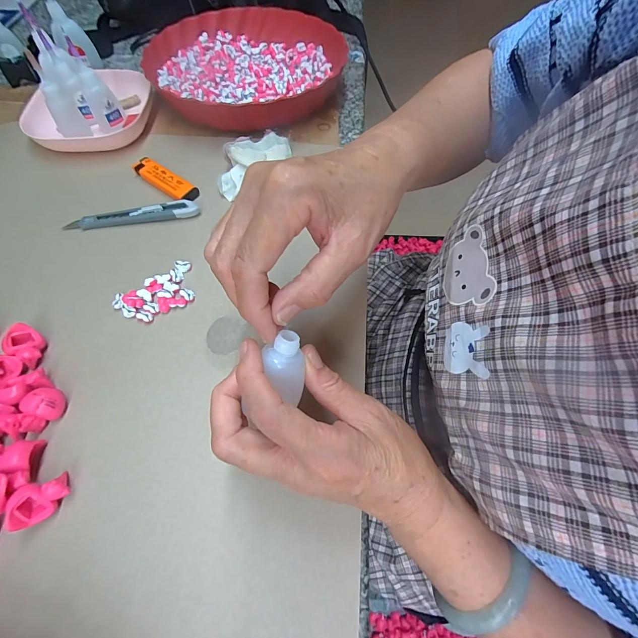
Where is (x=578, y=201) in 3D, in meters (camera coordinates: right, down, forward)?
(0.114, -0.051, 0.146)

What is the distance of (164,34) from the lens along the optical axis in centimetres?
43.6

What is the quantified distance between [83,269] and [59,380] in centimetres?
11.3

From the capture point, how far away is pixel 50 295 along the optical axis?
311 mm

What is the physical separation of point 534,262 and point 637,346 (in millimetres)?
60

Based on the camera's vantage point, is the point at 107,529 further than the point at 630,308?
Yes

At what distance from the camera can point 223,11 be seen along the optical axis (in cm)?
47.0

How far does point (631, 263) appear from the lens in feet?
0.408

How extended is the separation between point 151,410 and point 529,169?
0.304m

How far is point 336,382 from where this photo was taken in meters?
0.198

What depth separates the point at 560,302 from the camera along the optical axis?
0.156 metres

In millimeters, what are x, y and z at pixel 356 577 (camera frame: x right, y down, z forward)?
(24, 168, 217)

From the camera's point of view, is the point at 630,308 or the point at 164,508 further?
the point at 164,508

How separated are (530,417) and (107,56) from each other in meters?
0.709

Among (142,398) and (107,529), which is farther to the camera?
(142,398)

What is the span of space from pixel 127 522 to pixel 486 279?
0.914 ft

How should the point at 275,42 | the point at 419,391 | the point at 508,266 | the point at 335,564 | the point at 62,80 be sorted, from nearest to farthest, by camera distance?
the point at 508,266 → the point at 335,564 → the point at 419,391 → the point at 62,80 → the point at 275,42

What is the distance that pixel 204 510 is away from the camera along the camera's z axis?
0.226 metres

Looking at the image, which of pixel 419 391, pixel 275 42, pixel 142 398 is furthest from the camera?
pixel 275 42

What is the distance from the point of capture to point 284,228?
5.98 inches

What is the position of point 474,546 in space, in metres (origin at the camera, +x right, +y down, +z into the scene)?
(0.089, 0.130, 0.191)

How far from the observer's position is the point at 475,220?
211 mm

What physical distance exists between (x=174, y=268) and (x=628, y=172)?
12.34 inches
